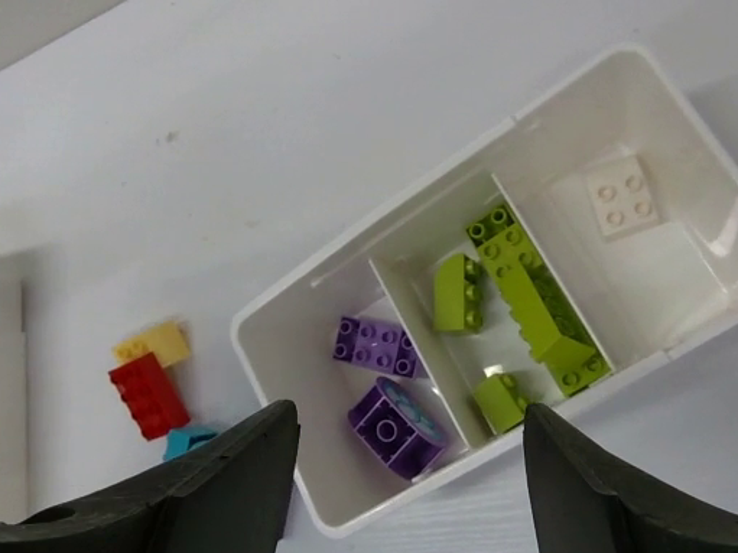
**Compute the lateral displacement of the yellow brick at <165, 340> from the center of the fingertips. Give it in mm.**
Left: 206 mm

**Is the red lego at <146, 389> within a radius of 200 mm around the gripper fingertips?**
No

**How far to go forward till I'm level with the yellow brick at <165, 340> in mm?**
About 208 mm

